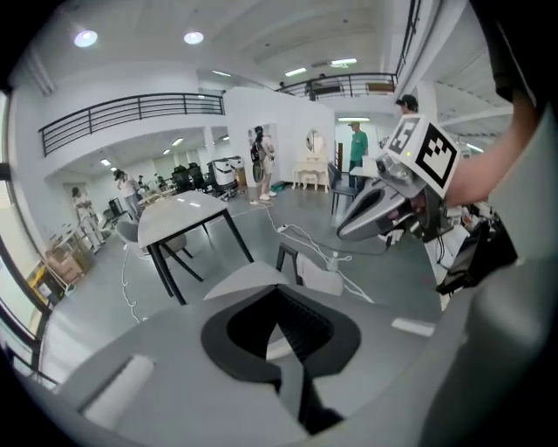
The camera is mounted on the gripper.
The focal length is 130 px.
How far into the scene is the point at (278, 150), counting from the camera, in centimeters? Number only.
382
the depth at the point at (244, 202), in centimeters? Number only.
323
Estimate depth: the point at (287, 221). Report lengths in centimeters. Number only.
223
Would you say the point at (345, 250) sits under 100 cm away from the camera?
no
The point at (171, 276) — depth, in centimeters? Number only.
71
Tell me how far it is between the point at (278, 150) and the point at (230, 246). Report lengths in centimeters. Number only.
339
